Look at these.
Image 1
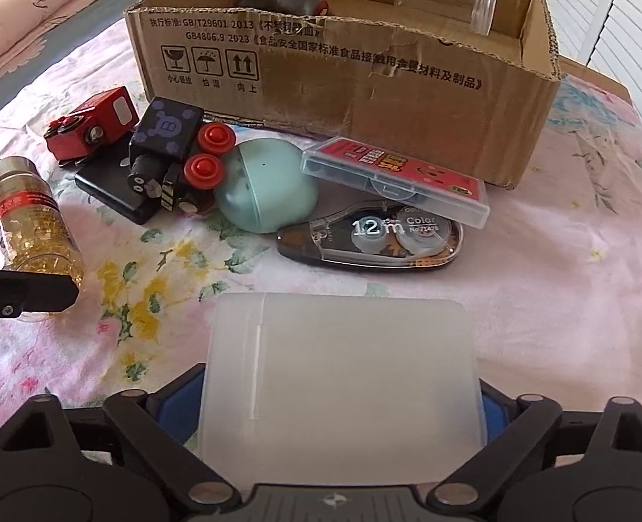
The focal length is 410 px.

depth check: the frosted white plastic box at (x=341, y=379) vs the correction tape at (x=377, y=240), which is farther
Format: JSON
{"value": "correction tape"}
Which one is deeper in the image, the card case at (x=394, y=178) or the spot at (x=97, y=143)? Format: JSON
{"value": "spot at (x=97, y=143)"}
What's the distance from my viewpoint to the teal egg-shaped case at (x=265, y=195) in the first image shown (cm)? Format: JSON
{"value_cm": 18.7}
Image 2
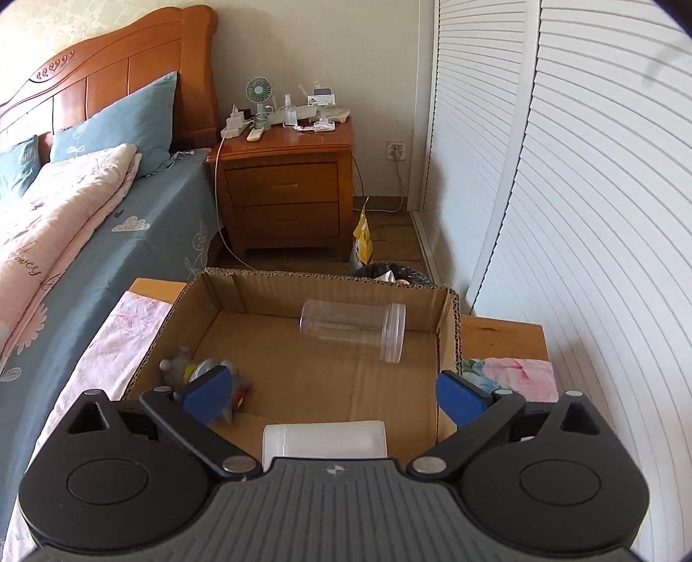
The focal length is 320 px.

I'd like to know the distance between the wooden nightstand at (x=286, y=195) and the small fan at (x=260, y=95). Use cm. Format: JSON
{"value_cm": 39.6}
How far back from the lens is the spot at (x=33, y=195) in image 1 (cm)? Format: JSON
{"value_cm": 16.3}
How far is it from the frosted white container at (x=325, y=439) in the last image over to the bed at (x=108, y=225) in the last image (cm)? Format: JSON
{"value_cm": 86.0}
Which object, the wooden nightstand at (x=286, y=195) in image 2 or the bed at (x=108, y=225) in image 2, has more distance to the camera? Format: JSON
{"value": "wooden nightstand"}
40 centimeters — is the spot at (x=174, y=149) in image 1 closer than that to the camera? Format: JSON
{"value": true}
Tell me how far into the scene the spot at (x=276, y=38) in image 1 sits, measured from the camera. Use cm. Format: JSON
{"value_cm": 19.4}
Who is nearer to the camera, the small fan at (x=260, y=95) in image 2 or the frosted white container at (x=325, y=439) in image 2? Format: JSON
{"value": "frosted white container"}
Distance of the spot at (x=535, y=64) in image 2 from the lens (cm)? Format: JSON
{"value_cm": 35.1}
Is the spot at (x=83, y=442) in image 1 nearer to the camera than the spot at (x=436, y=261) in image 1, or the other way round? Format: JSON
{"value": "spot at (x=83, y=442) in image 1"}
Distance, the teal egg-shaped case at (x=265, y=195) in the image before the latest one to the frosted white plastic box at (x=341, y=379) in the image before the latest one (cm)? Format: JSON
{"value_cm": 10.7}
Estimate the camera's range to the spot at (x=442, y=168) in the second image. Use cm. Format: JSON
{"value_cm": 108.4}
